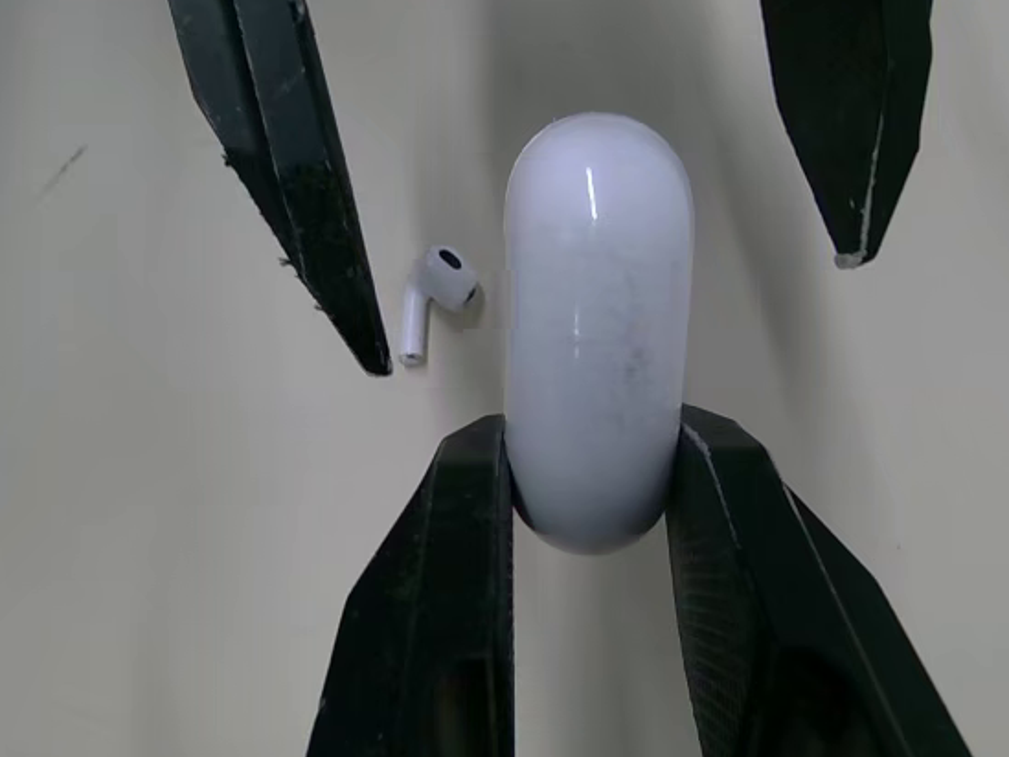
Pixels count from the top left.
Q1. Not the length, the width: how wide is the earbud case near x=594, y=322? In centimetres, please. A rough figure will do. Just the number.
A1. 2

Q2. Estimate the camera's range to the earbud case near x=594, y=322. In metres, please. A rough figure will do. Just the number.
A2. 0.08

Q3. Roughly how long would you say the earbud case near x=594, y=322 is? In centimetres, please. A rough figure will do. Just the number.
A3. 5

